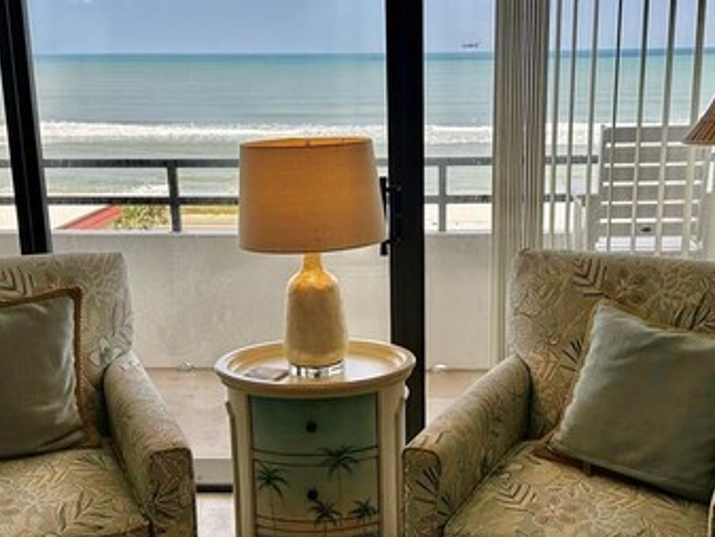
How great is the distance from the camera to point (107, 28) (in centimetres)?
269

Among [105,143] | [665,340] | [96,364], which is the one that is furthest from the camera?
[105,143]

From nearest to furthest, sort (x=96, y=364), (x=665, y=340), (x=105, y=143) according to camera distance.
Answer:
(x=665, y=340) < (x=96, y=364) < (x=105, y=143)

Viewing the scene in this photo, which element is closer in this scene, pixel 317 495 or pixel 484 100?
pixel 317 495

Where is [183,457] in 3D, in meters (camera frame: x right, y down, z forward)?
(-0.36, 0.39, 1.78)

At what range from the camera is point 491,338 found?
276cm

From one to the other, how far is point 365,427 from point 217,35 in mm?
1335

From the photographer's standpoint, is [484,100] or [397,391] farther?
[484,100]

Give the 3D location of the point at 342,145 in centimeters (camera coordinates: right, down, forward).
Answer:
(-3, -28, 198)

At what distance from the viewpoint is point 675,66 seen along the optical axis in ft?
8.02

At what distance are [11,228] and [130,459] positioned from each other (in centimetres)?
120

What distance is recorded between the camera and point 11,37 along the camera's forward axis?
265cm

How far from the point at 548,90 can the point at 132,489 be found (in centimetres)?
158

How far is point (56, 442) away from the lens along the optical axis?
2.11 metres

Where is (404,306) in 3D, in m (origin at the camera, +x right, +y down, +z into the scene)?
(0.15, 0.12, 2.73)

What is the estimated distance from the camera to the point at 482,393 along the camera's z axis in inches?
80.0

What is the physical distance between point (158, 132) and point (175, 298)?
54cm

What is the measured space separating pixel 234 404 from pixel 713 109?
1.35 meters

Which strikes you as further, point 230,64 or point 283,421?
point 230,64

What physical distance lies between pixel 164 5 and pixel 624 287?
5.25ft

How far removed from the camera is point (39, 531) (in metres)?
1.75

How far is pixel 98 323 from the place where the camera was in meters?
2.33

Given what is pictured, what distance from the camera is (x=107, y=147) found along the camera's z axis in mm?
2779
